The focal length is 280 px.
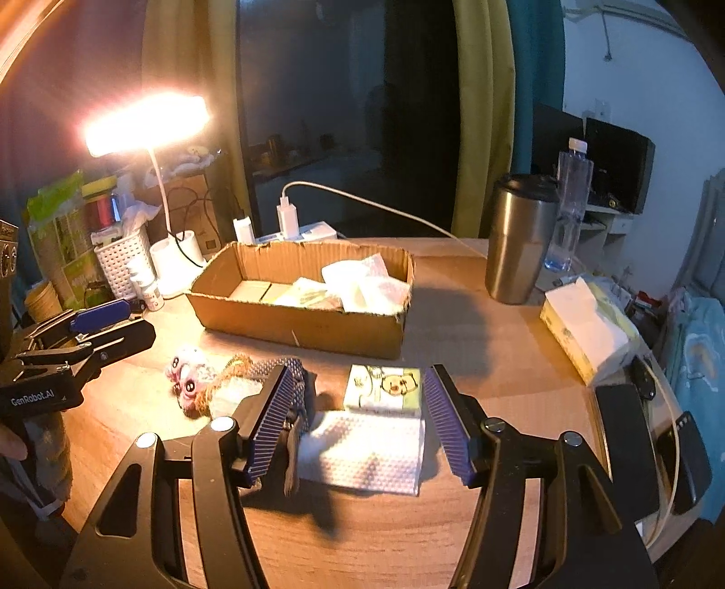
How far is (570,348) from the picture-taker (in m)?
0.24

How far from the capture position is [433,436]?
0.694 feet

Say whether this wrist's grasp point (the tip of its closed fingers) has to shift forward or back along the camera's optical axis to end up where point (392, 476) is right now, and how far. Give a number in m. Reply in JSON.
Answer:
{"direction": "forward", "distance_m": 0.051}

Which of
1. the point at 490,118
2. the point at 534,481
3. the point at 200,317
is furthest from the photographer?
the point at 490,118

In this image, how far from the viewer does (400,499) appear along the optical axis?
16.9 cm

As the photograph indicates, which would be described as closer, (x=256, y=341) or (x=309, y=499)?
(x=309, y=499)

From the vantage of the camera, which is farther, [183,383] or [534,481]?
[183,383]

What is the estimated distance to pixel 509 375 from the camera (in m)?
0.25

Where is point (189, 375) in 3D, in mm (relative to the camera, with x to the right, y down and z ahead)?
(-171, 80, 236)

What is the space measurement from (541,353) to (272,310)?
0.30 metres

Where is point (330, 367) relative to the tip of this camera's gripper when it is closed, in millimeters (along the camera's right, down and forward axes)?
(-30, 38, 154)

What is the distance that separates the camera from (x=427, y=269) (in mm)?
427

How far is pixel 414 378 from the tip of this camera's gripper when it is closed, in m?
0.12

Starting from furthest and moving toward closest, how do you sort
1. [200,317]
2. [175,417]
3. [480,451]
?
[200,317]
[175,417]
[480,451]

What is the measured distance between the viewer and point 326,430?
0.21 metres

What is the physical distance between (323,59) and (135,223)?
27.29 inches

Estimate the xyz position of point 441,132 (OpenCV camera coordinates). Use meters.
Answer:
(0.275, -0.544, 0.788)

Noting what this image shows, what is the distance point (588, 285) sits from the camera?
10.38 inches

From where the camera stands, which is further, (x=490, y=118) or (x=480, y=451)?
(x=490, y=118)

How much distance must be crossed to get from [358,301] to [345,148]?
0.68m

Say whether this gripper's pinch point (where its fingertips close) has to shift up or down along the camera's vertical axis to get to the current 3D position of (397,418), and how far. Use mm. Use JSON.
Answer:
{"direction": "down", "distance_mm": 64}

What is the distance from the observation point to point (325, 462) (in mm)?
191

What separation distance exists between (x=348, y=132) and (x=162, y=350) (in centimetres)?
77.0

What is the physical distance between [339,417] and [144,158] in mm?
618

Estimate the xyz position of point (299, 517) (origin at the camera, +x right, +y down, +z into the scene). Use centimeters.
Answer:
(-4.5, 16.7, 15.8)

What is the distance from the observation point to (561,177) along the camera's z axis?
1.064ft

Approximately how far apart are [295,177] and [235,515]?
87.6 centimetres
